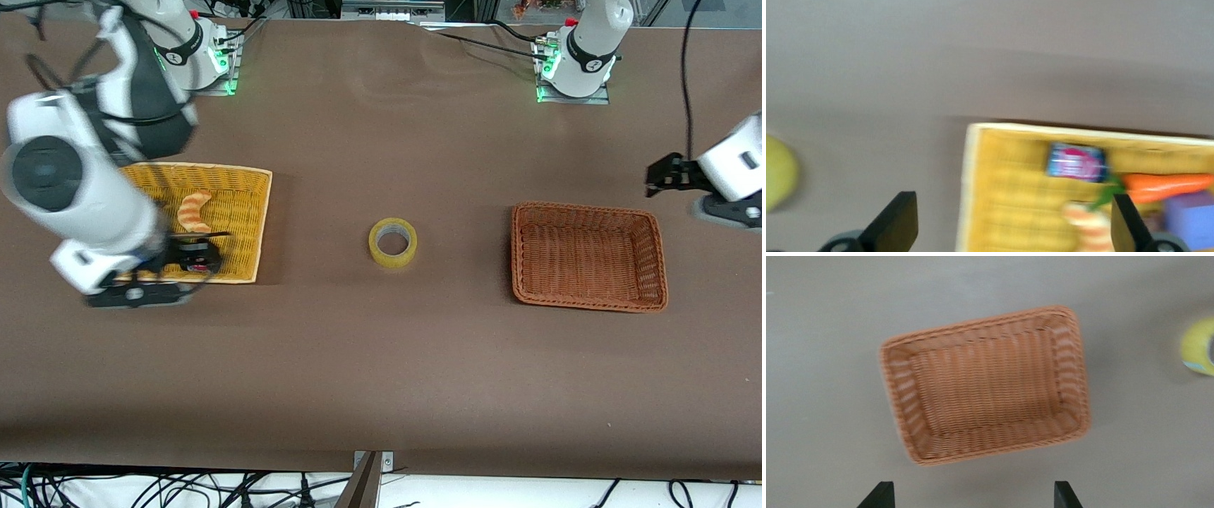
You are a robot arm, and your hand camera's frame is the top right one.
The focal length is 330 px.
(1) The pink label @ column 1076, row 163 less wide than 1 in?
Solution: No
(2) Looking at this picture, how long is the pink label @ column 1076, row 163?
Solution: About 3.2 in
(3) Depth estimate for the pink label @ column 1076, row 163, please.
Solution: About 17.0 in
